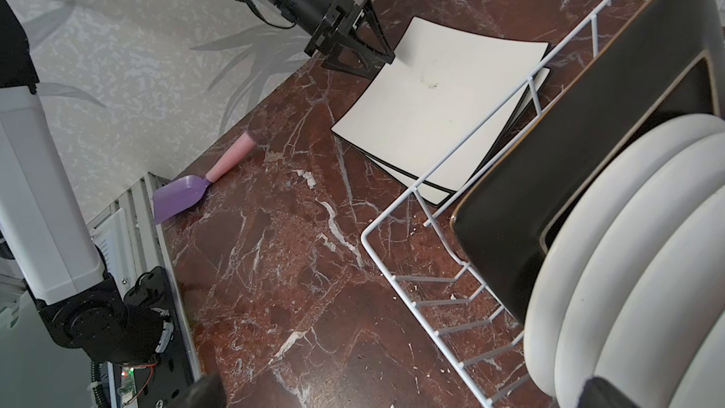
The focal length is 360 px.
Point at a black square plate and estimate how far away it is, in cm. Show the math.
Pixel: (590, 153)
Edges: (475, 269), (720, 26)
Size in the image = sqrt((720 - 475)**2 + (269 - 26)**2) = 345 px
Real size ~ 18.9 cm
Distance = focal length * real size / size in the image = 360 * 18.9 / 345 = 19.7 cm
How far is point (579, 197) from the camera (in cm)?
19.1
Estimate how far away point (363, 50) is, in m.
0.470
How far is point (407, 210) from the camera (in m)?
0.442
